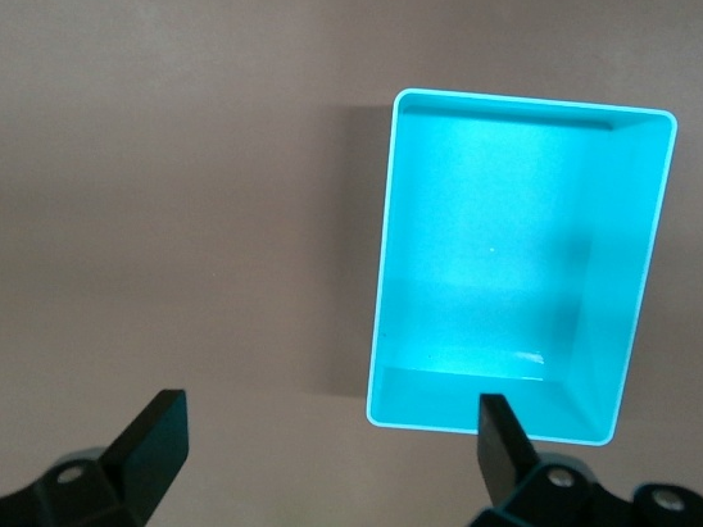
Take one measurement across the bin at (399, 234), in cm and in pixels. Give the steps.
Actual span: about 25.9 cm
Edge pixels: (381, 255), (646, 279)
Span in pixels = sqrt((646 - 381)^2 + (279 - 255)^2) = 266 px
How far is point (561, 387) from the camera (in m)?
0.564
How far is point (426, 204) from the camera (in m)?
0.535
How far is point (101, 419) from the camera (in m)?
0.605
